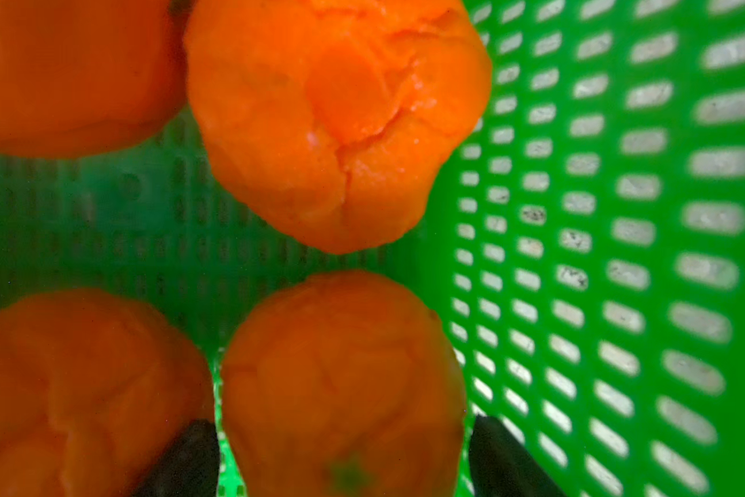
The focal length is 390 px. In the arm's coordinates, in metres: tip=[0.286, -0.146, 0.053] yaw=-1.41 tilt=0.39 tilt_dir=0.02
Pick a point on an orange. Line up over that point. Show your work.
Orange: pixel (344, 412)
Where the gripper would land: (344, 428)
Offset right in the image ≈ -0.001 m
Offset up in the image ≈ 0.009 m
Image right, in the arm's axes = (cos(yaw), sin(yaw)) = (cos(-1.41), sin(-1.41)) = (0.160, -0.987)
Image up, in the arm's axes = (-sin(yaw), cos(yaw)) = (0.987, 0.160)
Move = offset right × image right + offset up × image up = -0.001 × (0.160, -0.987) + 0.009 × (0.987, 0.160) = (0.009, 0.002) m
Target = tip + move = (0.286, -0.146) + (0.009, 0.002) = (0.295, -0.144) m
Length of the move = √(0.009² + 0.002²) = 0.009 m
Lined up already (within 0.02 m)? 0.009 < 0.02, so yes
